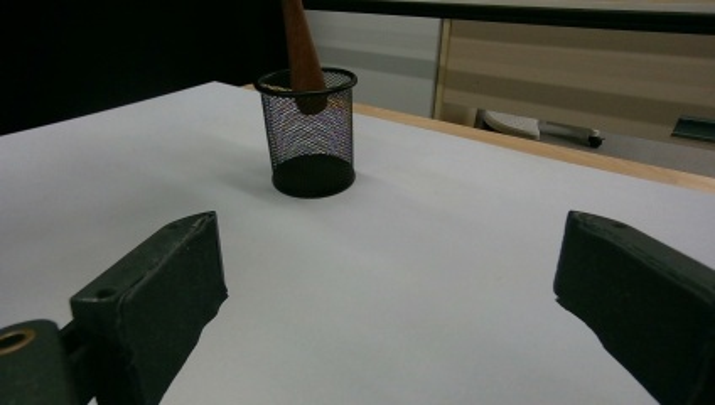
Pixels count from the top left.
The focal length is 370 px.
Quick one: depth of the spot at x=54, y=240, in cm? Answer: approximately 28.4 centimetres
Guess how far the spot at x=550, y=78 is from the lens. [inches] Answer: approximately 50.7 inches
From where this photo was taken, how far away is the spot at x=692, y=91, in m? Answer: approximately 1.085 metres
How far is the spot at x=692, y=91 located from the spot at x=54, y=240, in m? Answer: approximately 1.515 metres
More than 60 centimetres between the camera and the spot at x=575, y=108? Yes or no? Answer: yes
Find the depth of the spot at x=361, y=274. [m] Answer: approximately 0.253 metres
